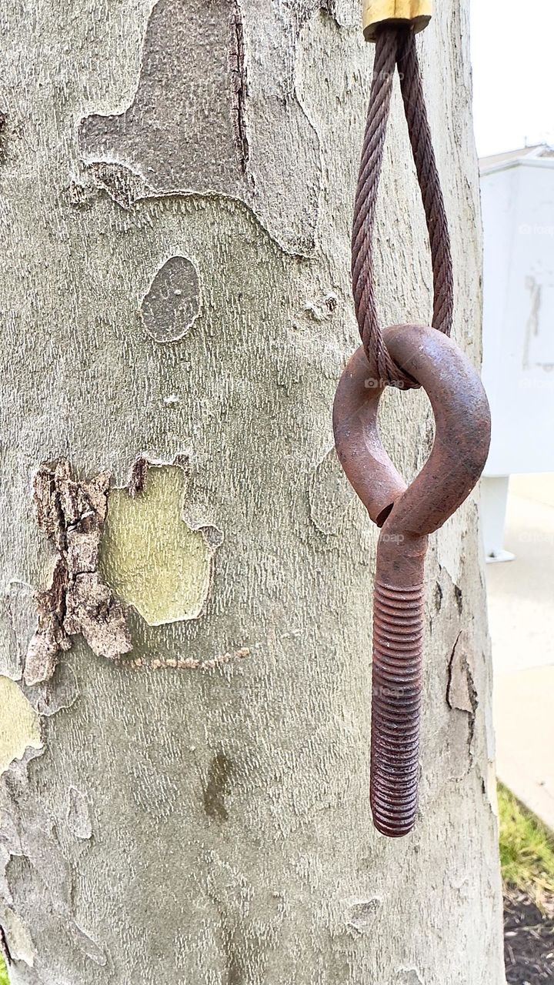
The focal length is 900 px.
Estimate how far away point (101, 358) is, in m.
0.24
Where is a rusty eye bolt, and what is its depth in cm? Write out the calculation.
Position in the image: (408, 538)
Edges: (388, 833), (420, 329)
Size in pixels = sqrt((420 - 388)**2 + (833 - 329)**2) = 505 px
Physical size ~ 11.1 cm
Distance = focal length * physical size / size in pixels = 900 * 11.1 / 505 = 19.8 cm
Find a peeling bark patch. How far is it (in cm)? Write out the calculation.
Position in the image: (74, 573)
Edges: (52, 674), (68, 463)
Size in pixels = sqrt((68 - 52)**2 + (674 - 463)**2) = 212 px
Physical size ~ 6.0 cm
Distance = focal length * physical size / size in pixels = 900 * 6.0 / 212 = 25.5 cm
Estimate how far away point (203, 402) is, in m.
0.24
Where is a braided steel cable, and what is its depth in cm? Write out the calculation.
Position in the image: (367, 199)
Edges: (396, 28), (396, 385)
Size in pixels = 385 - 28 = 357 px
Physical size ~ 7.5 cm
Distance = focal length * physical size / size in pixels = 900 * 7.5 / 357 = 18.9 cm
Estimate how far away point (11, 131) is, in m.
0.23
